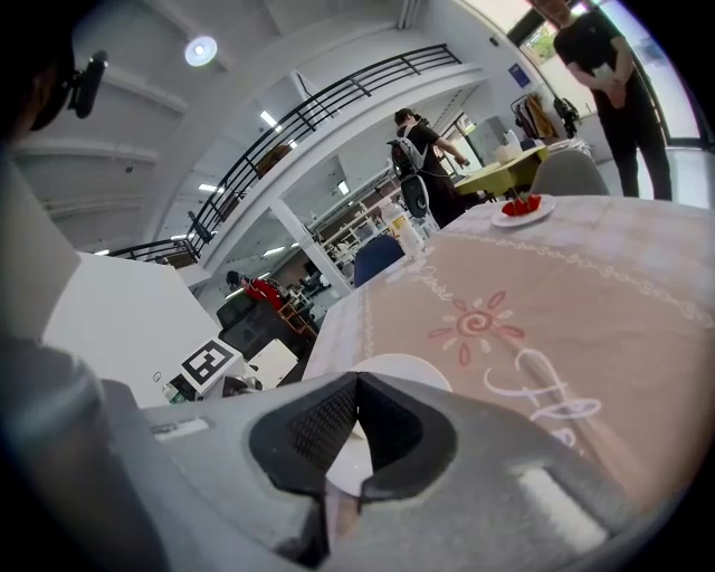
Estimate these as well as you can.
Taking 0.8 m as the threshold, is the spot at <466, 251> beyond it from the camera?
no
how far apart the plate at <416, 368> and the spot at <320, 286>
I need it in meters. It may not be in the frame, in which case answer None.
4.27
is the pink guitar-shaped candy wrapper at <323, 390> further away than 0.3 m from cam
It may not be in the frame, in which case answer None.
None
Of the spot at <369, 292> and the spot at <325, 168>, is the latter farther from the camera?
yes
